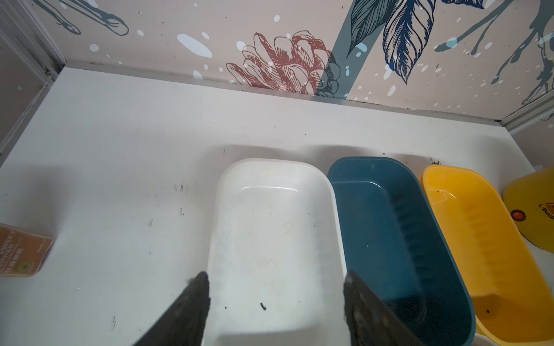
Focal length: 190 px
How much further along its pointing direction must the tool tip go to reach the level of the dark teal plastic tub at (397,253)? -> 16.9cm
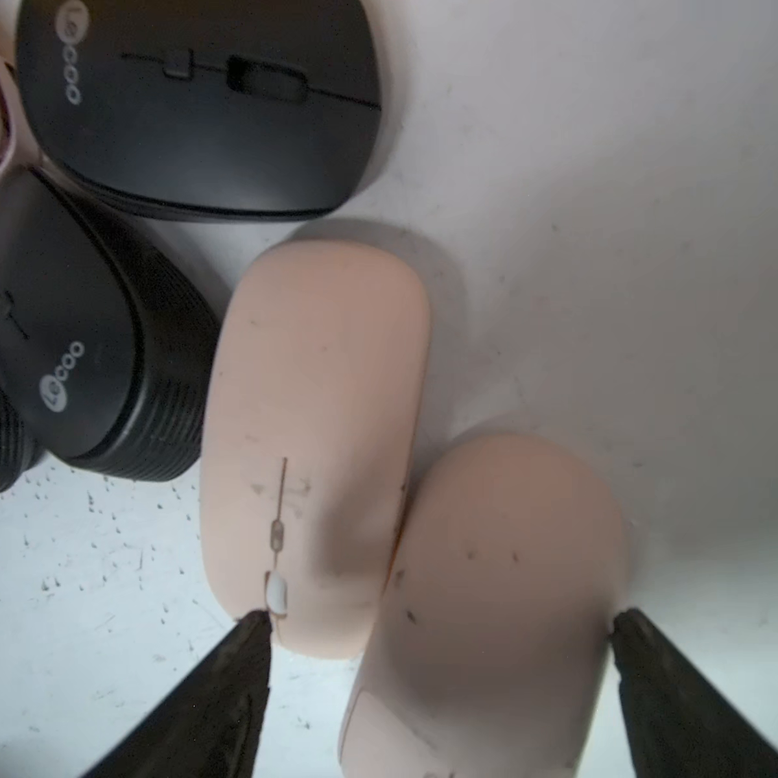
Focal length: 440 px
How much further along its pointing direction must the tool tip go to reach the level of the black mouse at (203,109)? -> 5.1cm
